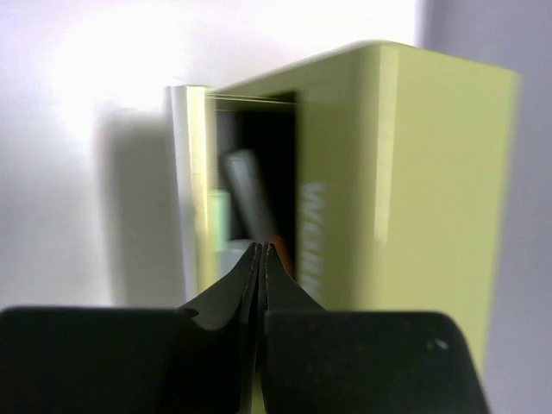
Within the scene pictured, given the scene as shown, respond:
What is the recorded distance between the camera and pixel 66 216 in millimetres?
279

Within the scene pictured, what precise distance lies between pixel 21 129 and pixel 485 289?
370 millimetres

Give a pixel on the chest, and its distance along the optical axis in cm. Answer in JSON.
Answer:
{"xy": [414, 172], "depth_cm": 18.6}

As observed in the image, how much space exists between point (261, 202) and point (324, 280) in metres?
0.09

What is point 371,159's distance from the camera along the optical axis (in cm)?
17.4

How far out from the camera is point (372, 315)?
34 mm

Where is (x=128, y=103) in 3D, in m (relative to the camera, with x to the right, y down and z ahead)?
(-0.127, -0.094, 0.290)

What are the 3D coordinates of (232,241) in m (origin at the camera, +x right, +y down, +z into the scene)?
(-0.034, 0.023, 0.265)

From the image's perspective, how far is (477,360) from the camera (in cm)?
26.6

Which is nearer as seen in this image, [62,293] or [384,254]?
[384,254]

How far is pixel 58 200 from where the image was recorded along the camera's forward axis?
0.898 feet

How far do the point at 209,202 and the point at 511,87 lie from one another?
21.1 centimetres

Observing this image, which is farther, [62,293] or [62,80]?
[62,293]

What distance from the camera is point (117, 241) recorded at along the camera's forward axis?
0.30m

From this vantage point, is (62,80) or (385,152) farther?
(62,80)

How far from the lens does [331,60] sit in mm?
183

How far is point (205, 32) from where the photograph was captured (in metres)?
0.31

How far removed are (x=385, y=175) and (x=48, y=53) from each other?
0.26 metres
